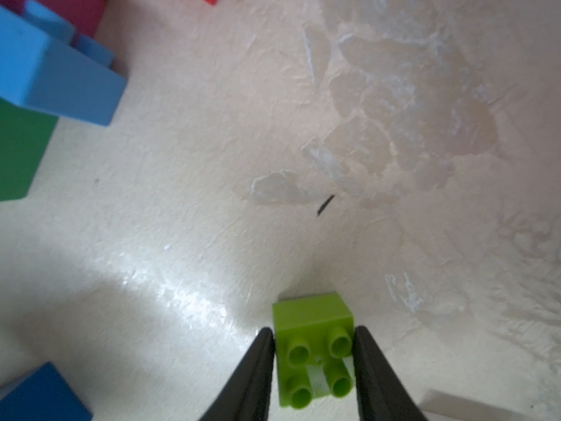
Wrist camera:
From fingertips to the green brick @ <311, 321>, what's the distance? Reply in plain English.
The distance separating the green brick @ <311, 321> from the fingertips is 13 mm.
